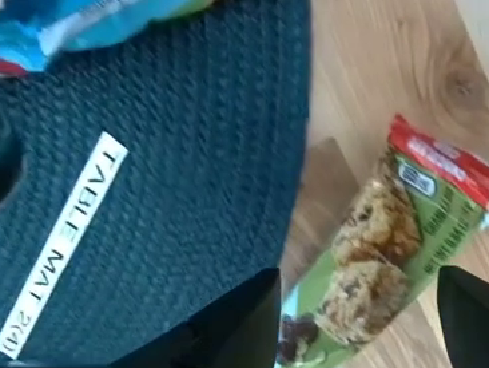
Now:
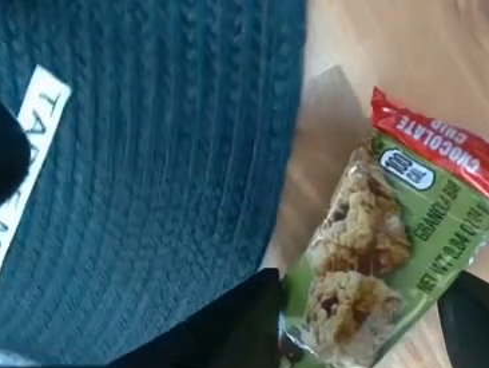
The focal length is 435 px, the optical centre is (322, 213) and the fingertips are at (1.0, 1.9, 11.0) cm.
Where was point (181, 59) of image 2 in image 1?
[214, 129]
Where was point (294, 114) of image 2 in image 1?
[299, 173]
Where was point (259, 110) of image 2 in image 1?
[272, 169]
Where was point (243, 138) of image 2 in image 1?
[259, 189]
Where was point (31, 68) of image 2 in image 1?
[98, 133]
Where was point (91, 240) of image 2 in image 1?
[130, 268]
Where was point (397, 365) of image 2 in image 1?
out of view
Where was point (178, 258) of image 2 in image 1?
[201, 285]
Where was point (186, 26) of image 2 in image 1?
[220, 105]
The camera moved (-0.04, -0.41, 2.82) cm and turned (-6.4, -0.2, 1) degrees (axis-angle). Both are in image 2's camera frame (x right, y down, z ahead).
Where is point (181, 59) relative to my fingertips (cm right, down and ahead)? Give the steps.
In image 1: (214, 129)
Lens distortion: small
With the camera's turn undone = (214, 129) rotated by (6.4, 0.2, -1) degrees = (211, 79)
Shift in x = 211 − 181 = 30 px
Pixels from centre = 211 − 322 = -111 px
Depth = (focal length × move right − pixels from centre × move ahead) ÷ shift = (435 × (-0.04) − (-111) × 2.82) ÷ 30 = (-17.4 − (-313.02)) ÷ 30 = 295.62 ÷ 30 = 9.9 cm
Right of the camera = (x − centre x) × depth ÷ focal length = (181 − 322) × 9.9 ÷ 435 = -3.2 cm
Down from the camera = (y − centre y) × depth ÷ focal length = (59 − 213) × 9.9 ÷ 435 = -3.5 cm
From the fingertips = (right, down, depth) − fingertips = (-3.2, -3.5, 9.9) − (1.0, 1.9, 11.0) = (-4.2, -5.4, -1.1) cm
Is that point where the fingertips would close? no
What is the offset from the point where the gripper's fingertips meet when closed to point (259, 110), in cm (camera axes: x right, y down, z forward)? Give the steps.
In image 1: (272, 169)
Lens distortion: small, but there's too little parallax to triangulate reliably
Depth by eye ≈ 9.7 cm
Right of the camera = (x − centre x) × depth ÷ focal length = (259 − 322) × 9.7 ÷ 435 = -1.4 cm
Down from the camera = (y − centre y) × depth ÷ focal length = (110 − 213) × 9.7 ÷ 435 = -2.3 cm
From the fingertips = (right, down, depth) − fingertips = (-1.4, -2.3, 9.7) − (1.0, 1.9, 11.0) = (-2.4, -4.2, -1.3) cm
Is that point where the fingertips would close? no
